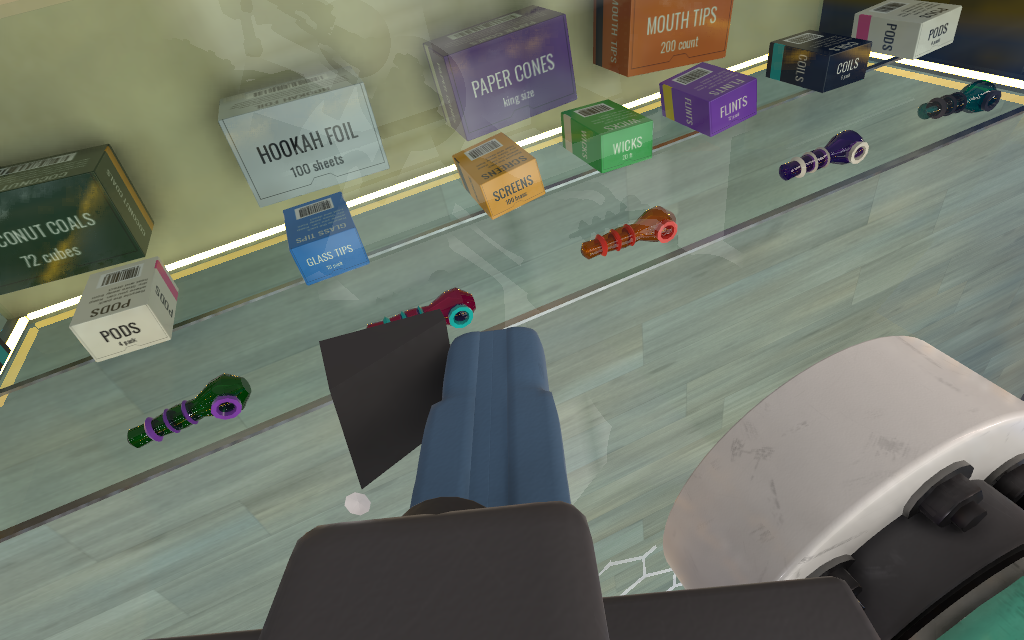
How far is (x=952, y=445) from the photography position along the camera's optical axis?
16.4 centimetres

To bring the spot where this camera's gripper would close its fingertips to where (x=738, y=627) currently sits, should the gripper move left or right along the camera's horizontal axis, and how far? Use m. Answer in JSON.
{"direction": "right", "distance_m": 0.025}

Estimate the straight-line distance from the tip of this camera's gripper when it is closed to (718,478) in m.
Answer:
0.112

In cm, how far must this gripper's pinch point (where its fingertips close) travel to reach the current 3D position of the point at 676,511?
12.4

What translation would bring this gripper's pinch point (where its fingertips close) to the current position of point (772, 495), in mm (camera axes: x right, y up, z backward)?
(88, -48, -52)

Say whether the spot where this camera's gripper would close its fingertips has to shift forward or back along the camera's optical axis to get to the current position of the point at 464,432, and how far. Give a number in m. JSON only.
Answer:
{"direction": "back", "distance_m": 0.035}

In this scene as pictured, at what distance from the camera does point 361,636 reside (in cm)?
3.8

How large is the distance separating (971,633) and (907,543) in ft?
0.101

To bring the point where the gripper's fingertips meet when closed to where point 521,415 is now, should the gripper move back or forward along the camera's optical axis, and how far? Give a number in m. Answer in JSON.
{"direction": "back", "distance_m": 0.033}

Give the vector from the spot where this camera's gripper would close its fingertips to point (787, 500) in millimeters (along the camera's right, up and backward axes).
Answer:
(91, -48, -48)

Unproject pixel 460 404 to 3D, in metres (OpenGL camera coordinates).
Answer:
(-0.009, -0.015, -0.100)

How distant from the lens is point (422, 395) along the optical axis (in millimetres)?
120

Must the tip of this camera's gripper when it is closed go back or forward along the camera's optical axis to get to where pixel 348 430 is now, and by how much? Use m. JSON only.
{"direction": "back", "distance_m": 0.019}

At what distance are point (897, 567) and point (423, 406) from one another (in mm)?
161

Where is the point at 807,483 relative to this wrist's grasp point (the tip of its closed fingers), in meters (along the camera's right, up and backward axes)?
(0.096, -0.042, -0.046)

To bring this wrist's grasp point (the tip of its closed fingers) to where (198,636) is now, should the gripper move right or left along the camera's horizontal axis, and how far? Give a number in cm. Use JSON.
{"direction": "left", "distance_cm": 3.1}

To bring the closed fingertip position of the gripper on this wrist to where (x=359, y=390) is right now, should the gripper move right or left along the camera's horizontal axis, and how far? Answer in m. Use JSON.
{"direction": "left", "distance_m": 0.027}

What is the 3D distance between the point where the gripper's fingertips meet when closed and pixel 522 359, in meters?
0.018

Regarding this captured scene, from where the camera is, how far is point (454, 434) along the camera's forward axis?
3.65 inches

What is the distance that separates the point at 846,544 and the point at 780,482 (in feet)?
0.088
